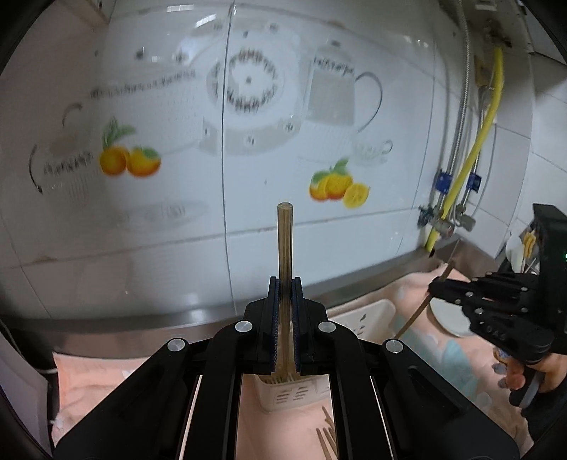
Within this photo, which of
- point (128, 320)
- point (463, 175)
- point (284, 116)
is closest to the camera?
point (284, 116)

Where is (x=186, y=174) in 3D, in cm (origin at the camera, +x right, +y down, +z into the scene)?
(-9.4, -5.2, 18.8)

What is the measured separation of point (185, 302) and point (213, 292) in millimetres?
43

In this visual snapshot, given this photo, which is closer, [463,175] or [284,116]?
[284,116]

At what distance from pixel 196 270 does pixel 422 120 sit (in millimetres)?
399

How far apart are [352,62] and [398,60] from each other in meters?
0.091

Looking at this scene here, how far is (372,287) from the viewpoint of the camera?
0.376 meters

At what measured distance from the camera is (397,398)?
0.138ft

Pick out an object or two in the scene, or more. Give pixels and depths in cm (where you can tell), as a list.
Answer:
- wooden chopstick (285,241)
- cream slotted utensil caddy (291,395): 19.7 cm

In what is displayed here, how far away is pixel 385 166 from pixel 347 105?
11.0cm

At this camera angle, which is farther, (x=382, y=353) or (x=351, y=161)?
(x=351, y=161)

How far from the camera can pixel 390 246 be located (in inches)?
15.09

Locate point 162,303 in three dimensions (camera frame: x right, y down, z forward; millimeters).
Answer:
(-162, 99, 244)

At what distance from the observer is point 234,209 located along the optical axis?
22.7cm

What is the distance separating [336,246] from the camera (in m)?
0.318

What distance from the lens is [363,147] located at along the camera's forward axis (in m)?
0.253

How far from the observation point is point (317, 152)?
0.232 metres

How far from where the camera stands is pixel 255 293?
0.298 meters
